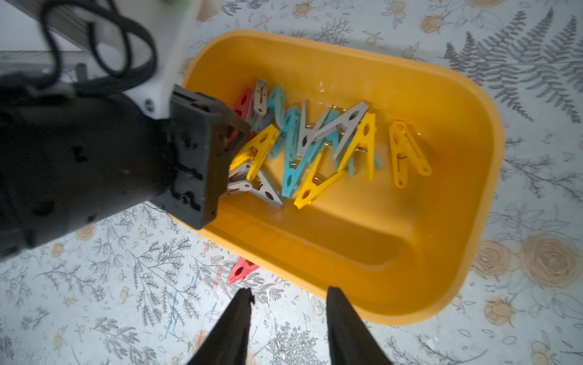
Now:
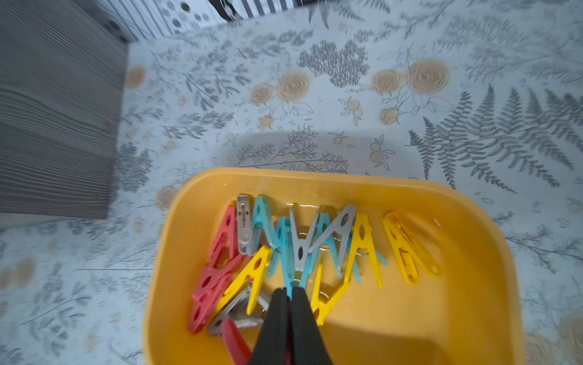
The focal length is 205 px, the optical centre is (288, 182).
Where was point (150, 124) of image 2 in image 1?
out of view
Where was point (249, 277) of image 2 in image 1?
[254, 148]
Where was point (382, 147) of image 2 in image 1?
[414, 54]
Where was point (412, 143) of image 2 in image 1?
[446, 56]
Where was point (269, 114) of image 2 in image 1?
[307, 2]
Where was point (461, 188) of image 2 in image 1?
hidden
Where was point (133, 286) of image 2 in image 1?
hidden
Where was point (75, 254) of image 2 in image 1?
hidden
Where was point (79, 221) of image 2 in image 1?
hidden
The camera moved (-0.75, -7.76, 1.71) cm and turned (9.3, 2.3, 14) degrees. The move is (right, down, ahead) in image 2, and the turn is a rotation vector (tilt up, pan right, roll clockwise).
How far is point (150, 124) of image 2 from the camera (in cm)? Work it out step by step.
Match in image 1: out of view, so can't triangulate
Depth ≈ 29.8 cm
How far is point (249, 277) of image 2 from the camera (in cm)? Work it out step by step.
Match in image 1: (254, 148)
Lens distortion: small, but non-square pixels can throw off triangulation
Depth ≈ 20.3 cm
